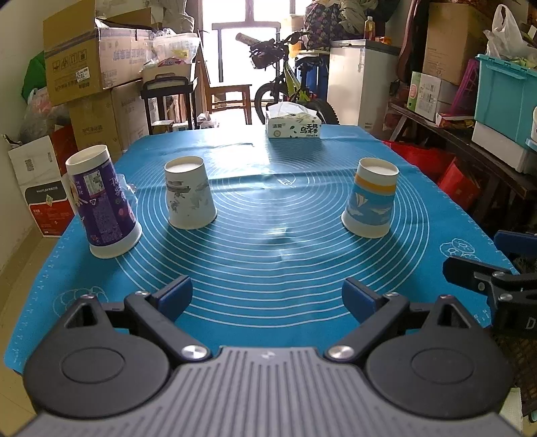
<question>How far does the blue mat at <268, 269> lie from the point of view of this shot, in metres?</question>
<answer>~0.263 m</answer>
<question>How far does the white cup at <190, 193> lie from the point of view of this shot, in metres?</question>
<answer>~0.292 m</answer>
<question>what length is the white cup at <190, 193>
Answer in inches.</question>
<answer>~3.8 in</answer>
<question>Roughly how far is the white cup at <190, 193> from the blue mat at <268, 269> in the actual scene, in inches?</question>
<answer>~5.1 in</answer>
